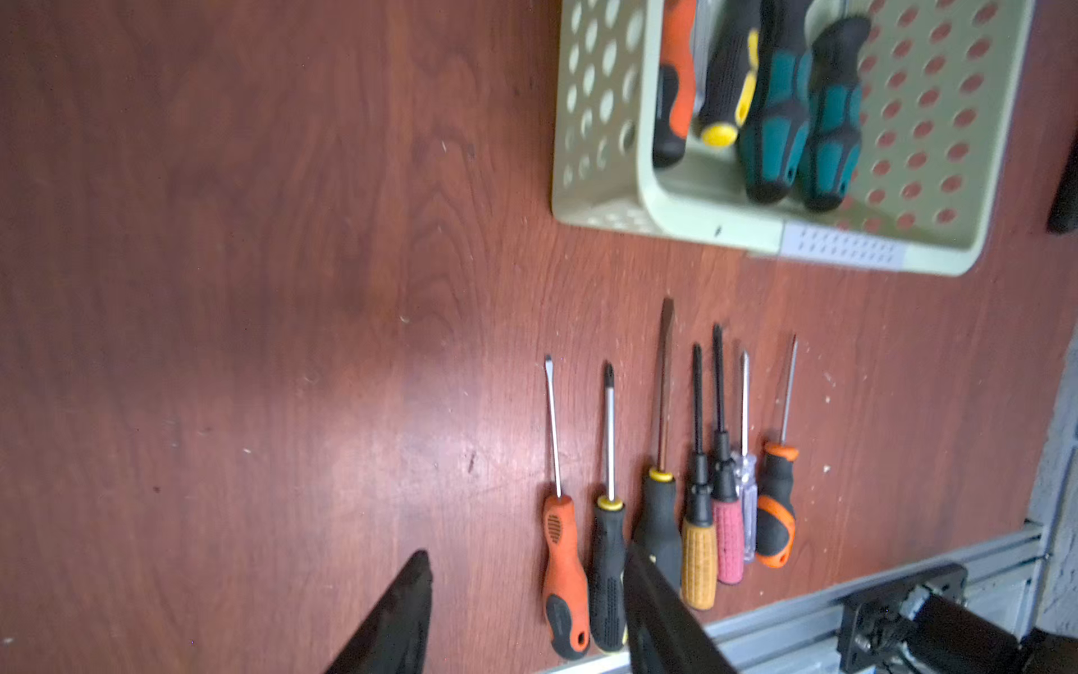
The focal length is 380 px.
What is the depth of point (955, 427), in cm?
37.1
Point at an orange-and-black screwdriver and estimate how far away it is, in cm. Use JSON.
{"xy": [776, 520], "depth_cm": 26.0}
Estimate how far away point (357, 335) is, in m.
0.169
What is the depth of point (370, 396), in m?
0.174
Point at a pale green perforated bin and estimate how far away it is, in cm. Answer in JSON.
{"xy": [941, 54], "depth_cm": 20.0}
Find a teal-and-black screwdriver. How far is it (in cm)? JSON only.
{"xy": [772, 136], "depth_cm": 20.4}
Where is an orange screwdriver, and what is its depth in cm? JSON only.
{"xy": [563, 581], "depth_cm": 20.5}
